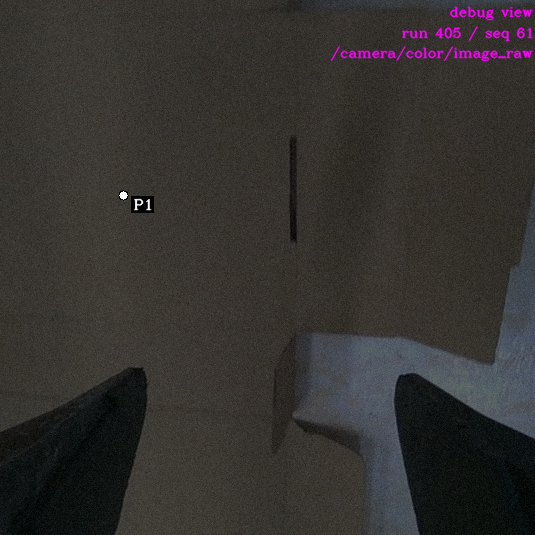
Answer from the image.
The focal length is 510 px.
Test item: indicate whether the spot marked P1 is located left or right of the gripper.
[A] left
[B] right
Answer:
A
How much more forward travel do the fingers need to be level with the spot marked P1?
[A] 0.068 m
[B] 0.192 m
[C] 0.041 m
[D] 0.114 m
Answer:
B
